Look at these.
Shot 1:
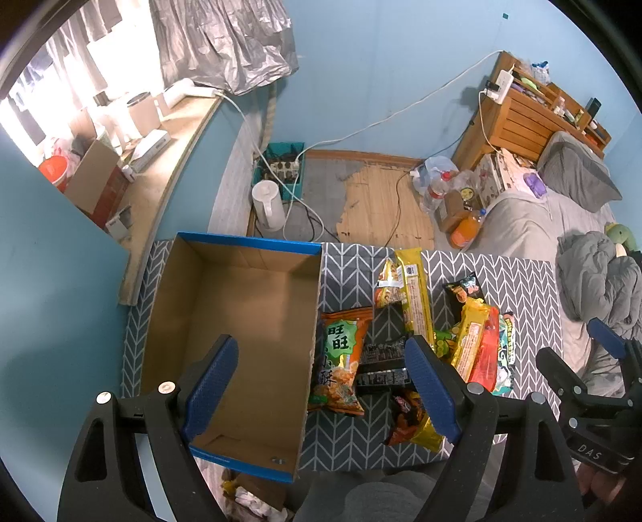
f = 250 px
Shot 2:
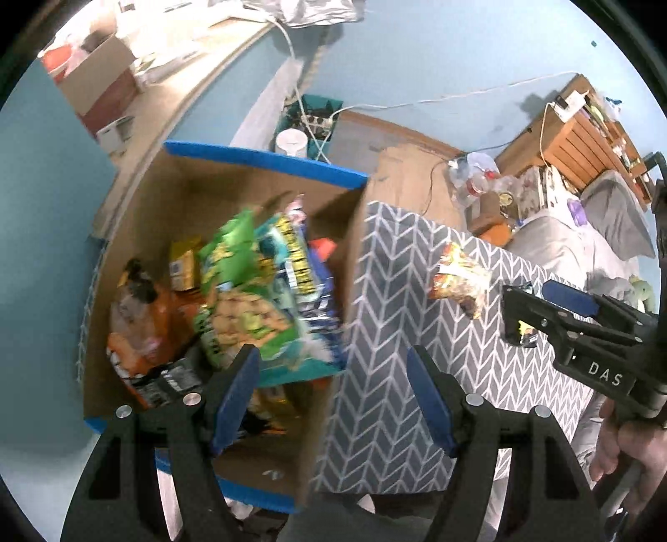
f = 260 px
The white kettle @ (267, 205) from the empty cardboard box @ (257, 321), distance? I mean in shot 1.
0.727 m
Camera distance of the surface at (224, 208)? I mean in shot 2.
0.300 m
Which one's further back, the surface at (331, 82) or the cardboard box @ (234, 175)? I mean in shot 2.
the surface at (331, 82)
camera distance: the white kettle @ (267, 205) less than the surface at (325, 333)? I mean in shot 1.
nope
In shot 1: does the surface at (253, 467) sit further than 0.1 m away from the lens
yep
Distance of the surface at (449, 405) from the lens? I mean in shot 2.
0.071 m
